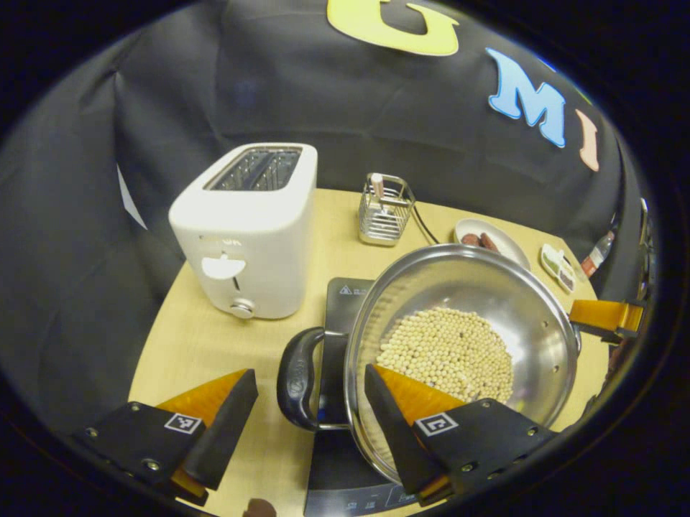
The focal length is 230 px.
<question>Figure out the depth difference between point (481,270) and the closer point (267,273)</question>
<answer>4 cm</answer>
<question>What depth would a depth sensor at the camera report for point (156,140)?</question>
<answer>34 cm</answer>
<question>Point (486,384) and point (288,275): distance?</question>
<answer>26 cm</answer>
